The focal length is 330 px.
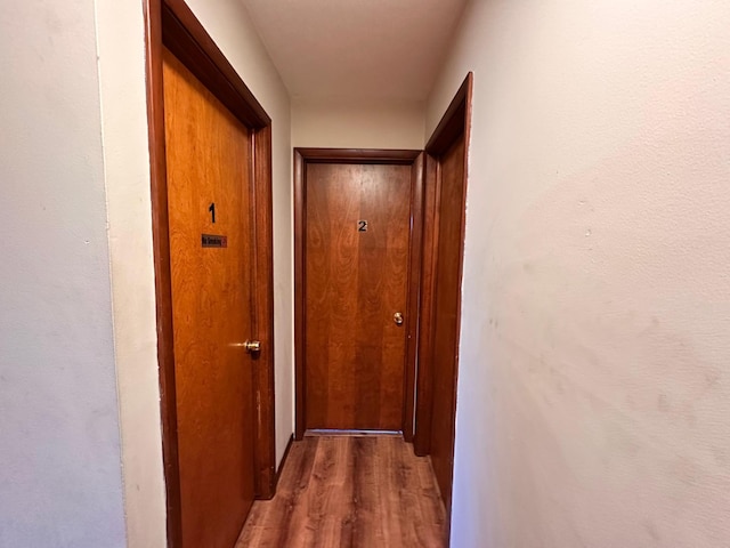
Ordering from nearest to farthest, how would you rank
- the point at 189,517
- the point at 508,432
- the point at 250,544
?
1. the point at 508,432
2. the point at 189,517
3. the point at 250,544

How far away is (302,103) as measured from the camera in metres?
2.11

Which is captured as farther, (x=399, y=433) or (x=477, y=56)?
(x=399, y=433)

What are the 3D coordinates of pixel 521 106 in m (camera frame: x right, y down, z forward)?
(0.38, -0.41, 0.81)

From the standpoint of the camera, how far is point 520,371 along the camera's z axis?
0.79m

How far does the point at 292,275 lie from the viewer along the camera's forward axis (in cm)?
219

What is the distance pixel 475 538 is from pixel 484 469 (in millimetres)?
274

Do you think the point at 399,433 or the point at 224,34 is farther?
the point at 399,433

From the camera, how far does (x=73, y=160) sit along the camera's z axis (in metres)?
0.64

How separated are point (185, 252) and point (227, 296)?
0.35 metres

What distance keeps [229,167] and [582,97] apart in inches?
48.9

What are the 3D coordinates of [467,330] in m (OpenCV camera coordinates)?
(0.37, 0.21, 1.21)

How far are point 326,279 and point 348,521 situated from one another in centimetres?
137

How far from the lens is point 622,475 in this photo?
0.49 meters

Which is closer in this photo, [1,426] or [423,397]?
[1,426]

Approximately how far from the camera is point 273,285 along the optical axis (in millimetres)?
1733

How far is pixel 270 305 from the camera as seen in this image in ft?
5.60

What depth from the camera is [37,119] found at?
643mm

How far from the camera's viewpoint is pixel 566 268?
24.4 inches

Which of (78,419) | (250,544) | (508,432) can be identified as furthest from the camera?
(250,544)

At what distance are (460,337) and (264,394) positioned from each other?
105 centimetres

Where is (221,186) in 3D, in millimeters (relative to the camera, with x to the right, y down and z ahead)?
(-563, -343, 1308)

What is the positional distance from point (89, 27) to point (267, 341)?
1.33 meters
